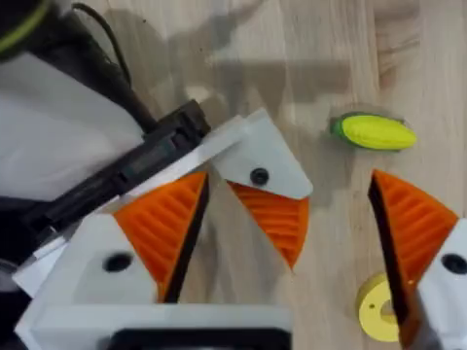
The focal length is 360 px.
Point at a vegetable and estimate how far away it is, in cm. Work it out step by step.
Pixel: (376, 131)
Edge pixels: (368, 149), (376, 113)
Span in the image = sqrt((376 - 368)^2 + (149 - 113)^2) = 37 px
Real span: about 3.8 cm
Depth = focal length * real span / span in the image = 360 * 3.8 / 37 = 37.0 cm
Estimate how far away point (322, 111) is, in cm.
37.6
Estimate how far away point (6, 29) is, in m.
0.075
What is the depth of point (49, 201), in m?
0.180
